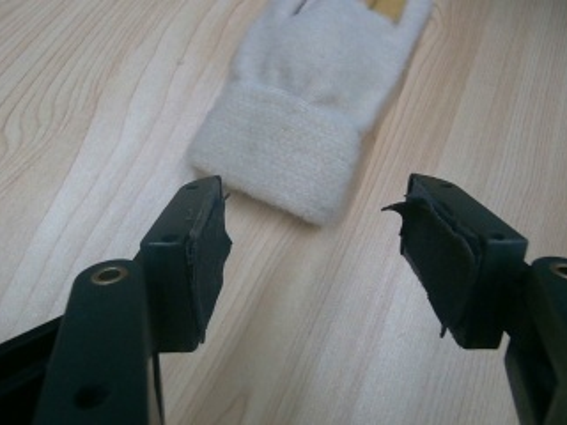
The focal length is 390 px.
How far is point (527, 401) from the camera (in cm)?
6.6
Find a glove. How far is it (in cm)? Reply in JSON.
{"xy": [321, 57], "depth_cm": 19.3}
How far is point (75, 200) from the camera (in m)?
0.176
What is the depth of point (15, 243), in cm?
16.5
